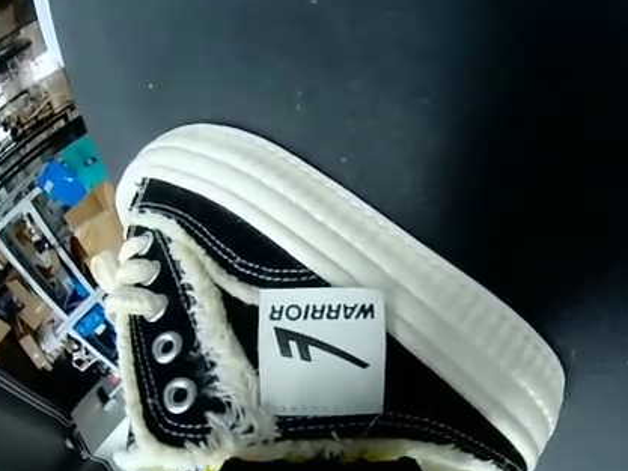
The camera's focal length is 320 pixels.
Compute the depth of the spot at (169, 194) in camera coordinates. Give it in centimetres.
The depth is 12 centimetres.
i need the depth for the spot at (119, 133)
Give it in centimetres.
Around 25 centimetres.
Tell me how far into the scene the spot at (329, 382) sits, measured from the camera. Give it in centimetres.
8 centimetres, roughly.
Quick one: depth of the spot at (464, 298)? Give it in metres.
It's 0.09 metres away.
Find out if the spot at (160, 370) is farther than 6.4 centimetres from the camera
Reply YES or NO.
YES
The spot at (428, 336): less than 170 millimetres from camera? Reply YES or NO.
YES
